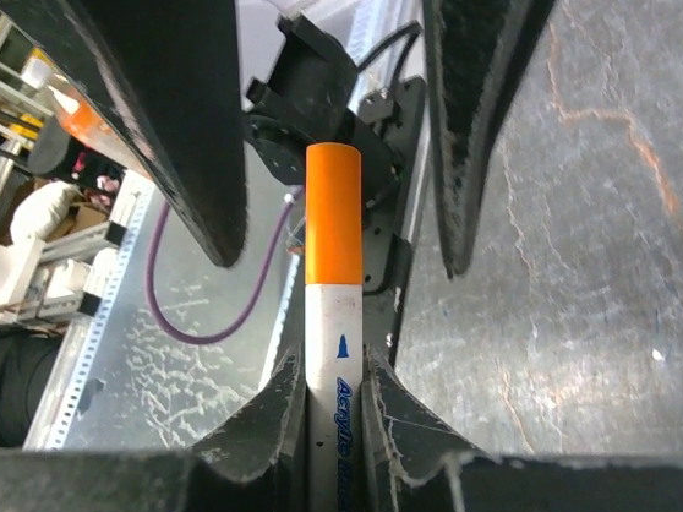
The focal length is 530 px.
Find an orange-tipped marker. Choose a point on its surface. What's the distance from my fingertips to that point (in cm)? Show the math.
Where the fingertips would meet: at (336, 355), depth ≈ 15.0 cm
Orange-tipped marker: at (332, 159), depth ≈ 11.3 cm
Ahead = object depth - fingertip depth = 11.3 - 15.0 = -3.7 cm
Right of the fingertips ≈ -0.1 cm
Down from the fingertips ≈ -4.6 cm
Total distance = sqrt(ahead^2 + right^2 + down^2) = sqrt((-3.7)^2 + (-0.1)^2 + (-4.6)^2) = 5.9 cm
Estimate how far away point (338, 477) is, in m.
0.106
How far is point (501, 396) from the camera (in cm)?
30.8
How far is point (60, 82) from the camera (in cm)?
58.7
